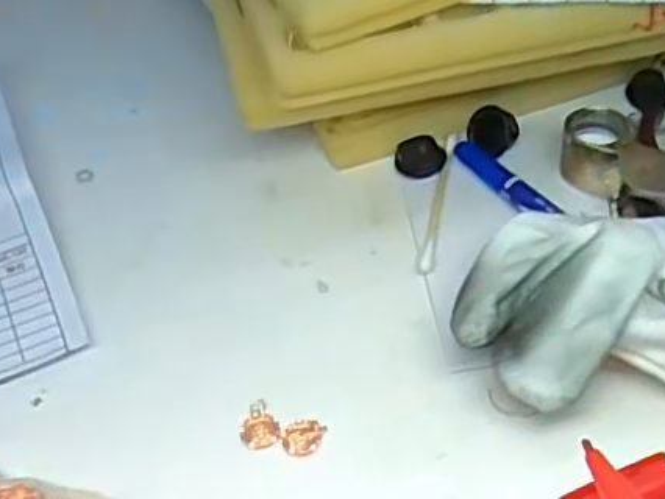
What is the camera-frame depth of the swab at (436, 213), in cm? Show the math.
Opposite edges: (450, 134), (423, 275)
Real span across the line of sight ≈ 5.2 cm
Apparent span = √((450 − 423)² + (275 − 134)²) = 144 px
Focal length ≈ 890 px
Depth = focal length × real span / apparent span = 890 × 5.2 / 144 = 32.1 cm
